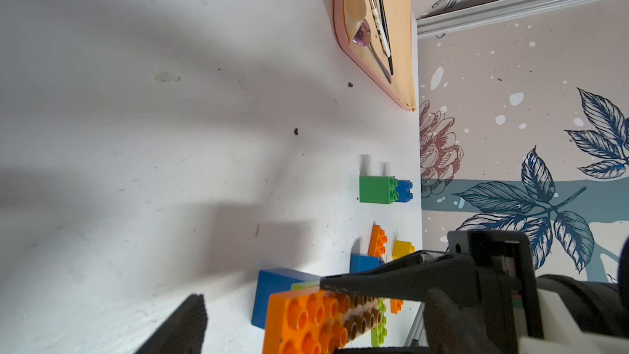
Question: Horizontal alignment with the blue brick at (276, 280) requires moving which way, left or right? Answer in a sentence.
Answer: The answer is left.

Question: How far to go forward till I'm level with the blue brick at (276, 280), in cm? Tell me briefly.
Answer: About 6.9 cm, forward only.

